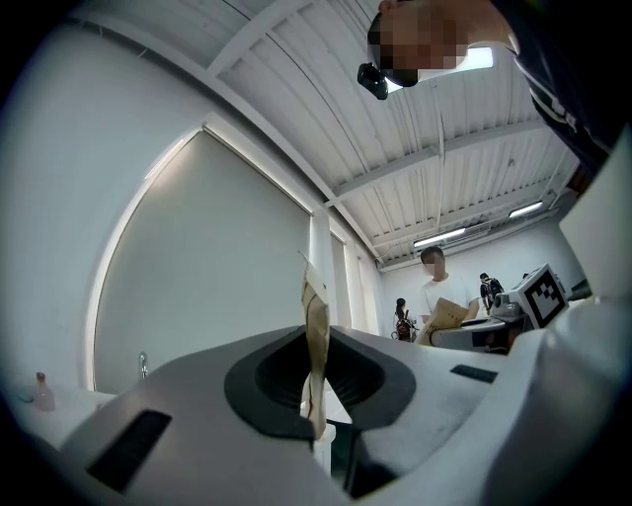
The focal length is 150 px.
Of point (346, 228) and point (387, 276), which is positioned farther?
point (387, 276)

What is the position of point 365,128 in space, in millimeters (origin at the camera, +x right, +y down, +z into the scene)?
(538, -1332, 1281)

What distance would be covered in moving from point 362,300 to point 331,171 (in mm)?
2060

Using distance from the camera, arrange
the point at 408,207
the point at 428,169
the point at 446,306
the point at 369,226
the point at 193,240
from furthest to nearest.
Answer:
the point at 369,226, the point at 408,207, the point at 428,169, the point at 193,240, the point at 446,306

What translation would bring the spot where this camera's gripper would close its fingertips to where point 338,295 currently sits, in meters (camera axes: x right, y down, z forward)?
(0.321, 0.571, 1.995)

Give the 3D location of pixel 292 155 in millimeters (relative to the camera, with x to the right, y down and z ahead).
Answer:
(-238, -1020, 1389)

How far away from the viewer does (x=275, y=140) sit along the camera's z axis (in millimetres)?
1225

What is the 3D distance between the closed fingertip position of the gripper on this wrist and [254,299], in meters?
1.039

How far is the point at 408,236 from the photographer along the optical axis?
2896mm

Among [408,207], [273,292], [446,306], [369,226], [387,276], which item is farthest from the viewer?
[387,276]

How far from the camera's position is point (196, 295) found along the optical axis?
682 millimetres

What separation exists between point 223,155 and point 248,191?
39.0 cm

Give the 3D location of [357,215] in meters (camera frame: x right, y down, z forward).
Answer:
(0.777, -0.682, 2.633)

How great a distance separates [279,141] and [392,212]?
7.320ft

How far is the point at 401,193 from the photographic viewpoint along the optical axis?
6.881ft

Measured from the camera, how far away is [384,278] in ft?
13.870

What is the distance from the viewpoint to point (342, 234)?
254.7 cm

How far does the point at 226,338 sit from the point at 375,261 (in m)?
4.004

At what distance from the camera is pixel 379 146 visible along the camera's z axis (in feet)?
4.794

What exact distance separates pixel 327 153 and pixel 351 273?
1891mm

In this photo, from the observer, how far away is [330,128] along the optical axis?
1.305 meters

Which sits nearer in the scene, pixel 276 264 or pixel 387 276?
pixel 276 264

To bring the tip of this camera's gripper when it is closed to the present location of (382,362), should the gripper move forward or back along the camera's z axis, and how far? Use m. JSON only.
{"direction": "back", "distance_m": 0.051}

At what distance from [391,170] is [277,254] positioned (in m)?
1.675

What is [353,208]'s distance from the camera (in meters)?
2.435

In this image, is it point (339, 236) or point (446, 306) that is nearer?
point (446, 306)

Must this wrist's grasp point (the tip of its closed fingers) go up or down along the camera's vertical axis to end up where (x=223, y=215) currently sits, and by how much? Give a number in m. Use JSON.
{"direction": "up", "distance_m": 0.321}
